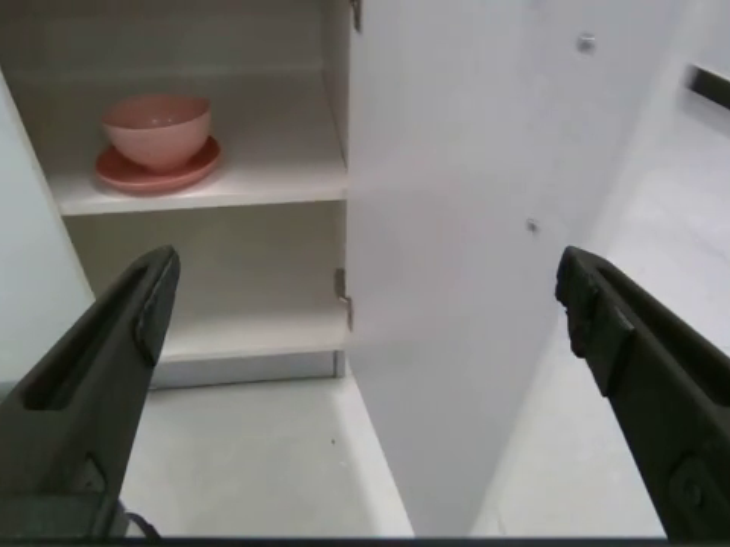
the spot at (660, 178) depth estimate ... 1414mm.
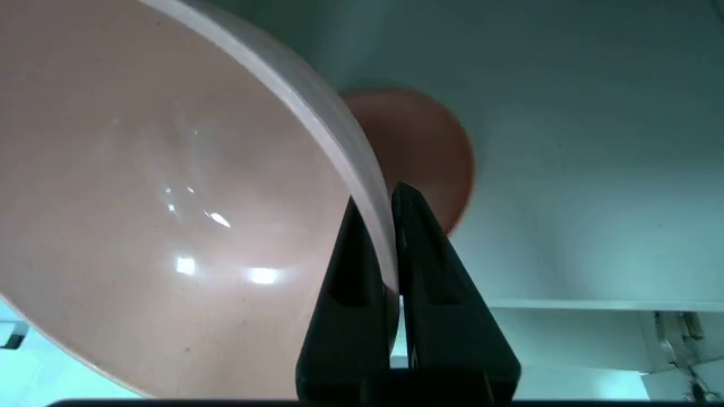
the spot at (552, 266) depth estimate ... 201mm.
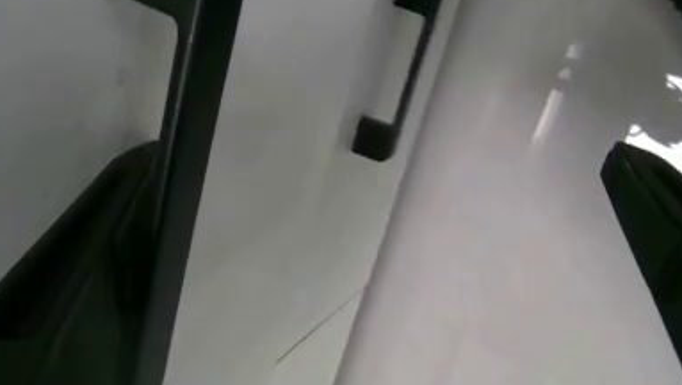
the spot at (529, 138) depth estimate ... 468mm.
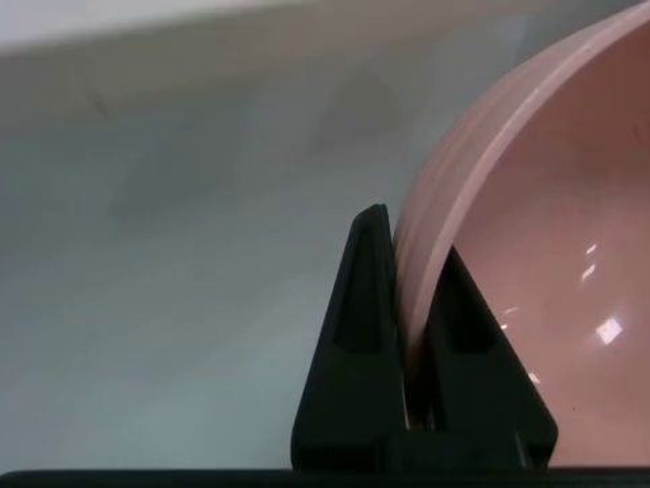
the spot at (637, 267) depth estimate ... 152mm.
